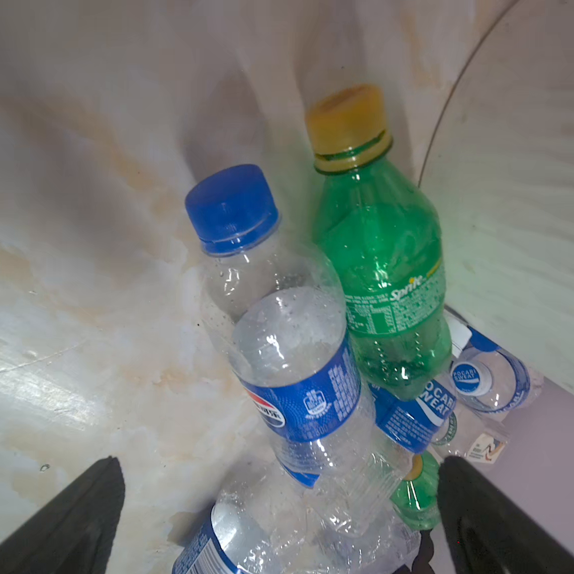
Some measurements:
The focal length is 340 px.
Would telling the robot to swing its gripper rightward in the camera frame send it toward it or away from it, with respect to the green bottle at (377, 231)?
Toward it
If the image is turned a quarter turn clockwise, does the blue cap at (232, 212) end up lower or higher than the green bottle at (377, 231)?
Higher
